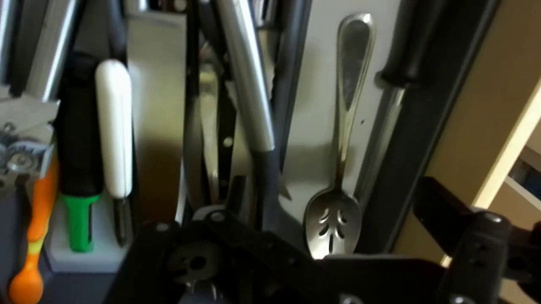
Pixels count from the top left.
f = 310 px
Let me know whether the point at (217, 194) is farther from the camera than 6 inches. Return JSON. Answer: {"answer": true}
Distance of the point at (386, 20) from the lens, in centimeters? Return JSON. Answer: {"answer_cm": 21.9}
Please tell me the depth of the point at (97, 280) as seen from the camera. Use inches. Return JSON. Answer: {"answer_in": 12.2}
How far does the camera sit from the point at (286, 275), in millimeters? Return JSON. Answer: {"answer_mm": 80}
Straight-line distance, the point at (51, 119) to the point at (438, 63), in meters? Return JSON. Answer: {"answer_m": 0.268}
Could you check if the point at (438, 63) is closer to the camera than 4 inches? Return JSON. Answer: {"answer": false}
